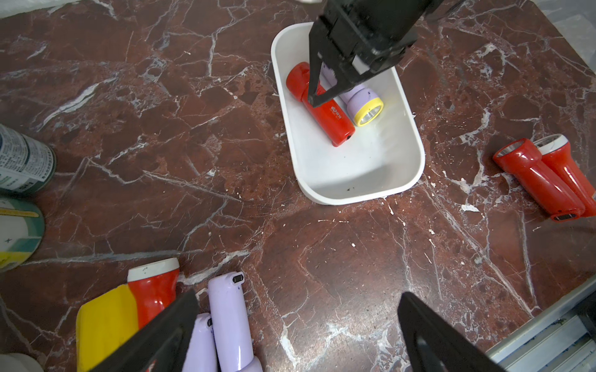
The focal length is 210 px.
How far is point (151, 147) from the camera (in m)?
0.299
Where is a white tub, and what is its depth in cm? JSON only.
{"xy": [375, 166], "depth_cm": 31.7}
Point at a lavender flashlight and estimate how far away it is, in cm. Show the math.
Position in the image: (237, 358)
Opposite edges: (213, 328), (248, 321)
Apparent size = √((248 - 213)² + (328 - 321)²) = 36 px
Physical size ≈ 3.6 cm
Depth = focal length · physical size / apparent size = 210 · 3.6 / 36 = 21.0 cm
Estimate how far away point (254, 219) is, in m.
0.284
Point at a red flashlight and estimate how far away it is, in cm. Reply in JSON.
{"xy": [332, 119], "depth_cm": 29.0}
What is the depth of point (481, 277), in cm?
28.9
